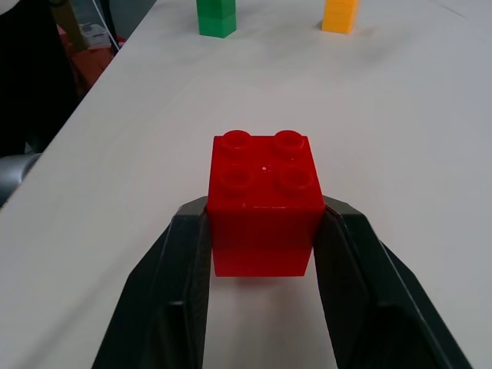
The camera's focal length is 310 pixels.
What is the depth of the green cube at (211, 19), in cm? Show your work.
Real size ≈ 3.7 cm
Edge pixels: (197, 19), (235, 19)
Apparent size = 235 - 197 = 38 px
Distance = focal length · real size / apparent size = 310 · 3.7 / 38 = 30.2 cm
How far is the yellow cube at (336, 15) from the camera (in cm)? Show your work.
Real size ≈ 3.3 cm
Edge pixels: (323, 13), (356, 18)
Apparent size = √((356 - 323)² + (18 - 13)²) = 33 px
Distance = focal length · real size / apparent size = 310 · 3.3 / 33 = 31.0 cm
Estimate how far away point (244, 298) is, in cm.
10.5
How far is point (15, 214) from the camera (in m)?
0.14
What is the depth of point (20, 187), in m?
0.15
